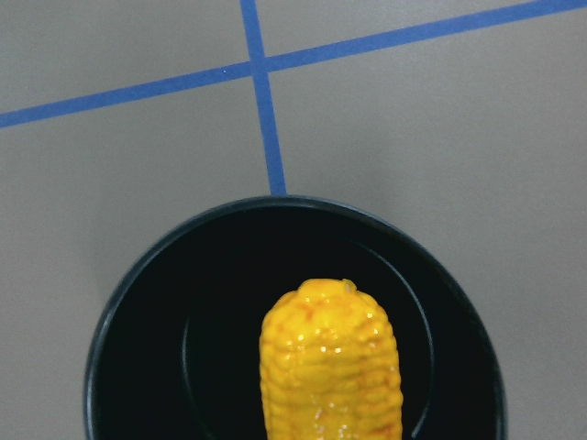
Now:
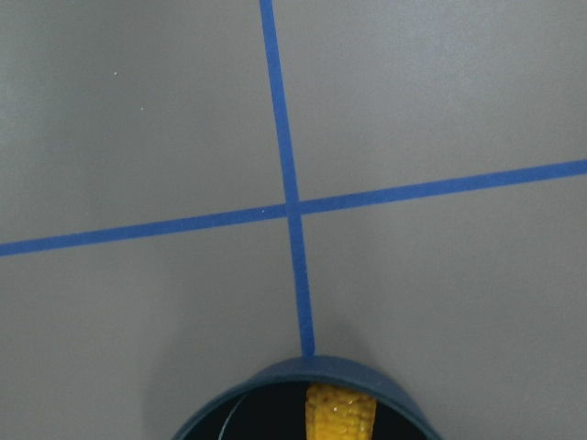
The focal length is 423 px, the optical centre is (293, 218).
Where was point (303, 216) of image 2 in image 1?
[270, 74]
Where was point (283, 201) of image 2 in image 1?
[247, 58]
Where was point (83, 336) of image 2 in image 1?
[29, 223]
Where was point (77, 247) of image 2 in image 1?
[18, 125]
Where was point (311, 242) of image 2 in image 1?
[280, 102]
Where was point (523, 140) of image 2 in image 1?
out of view
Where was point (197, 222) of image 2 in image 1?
[151, 88]
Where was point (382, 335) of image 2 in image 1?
[362, 199]
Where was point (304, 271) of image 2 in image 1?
[274, 135]
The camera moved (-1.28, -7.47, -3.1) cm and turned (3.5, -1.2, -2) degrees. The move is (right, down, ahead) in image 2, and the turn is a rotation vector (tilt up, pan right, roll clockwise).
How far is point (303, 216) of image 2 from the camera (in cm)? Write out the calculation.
Match in image 1: (270, 74)
Lens distortion: small
Corrected for the turn = (270, 74) rotated by (-3.5, 1.2, 2) degrees = (284, 102)
Parallax in y = 102 - 216 = -114 px
Pixels from centre = 102 - 218 = -116 px
Depth = (focal length × move down - pixels from centre × move ahead) / parallax = (423 × (-7.47) - (-116) × (-3.1)) / (-114) = (-3159.81 - 359.6) / (-114) = -3519.41 / (-114) = 30.9 cm
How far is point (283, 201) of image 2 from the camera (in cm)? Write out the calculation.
Match in image 1: (247, 58)
Lens distortion: small
Corrected for the turn = (247, 58) rotated by (-3.5, 1.2, 2) degrees = (262, 86)
Parallax in y = 86 - 201 = -115 px
Pixels from centre = 86 - 218 = -132 px
Depth = (focal length × move down - pixels from centre × move ahead) / parallax = (423 × (-7.47) - (-132) × (-3.1)) / (-115) = (-3159.81 - 409.2) / (-115) = -3569.01 / (-115) = 31.0 cm
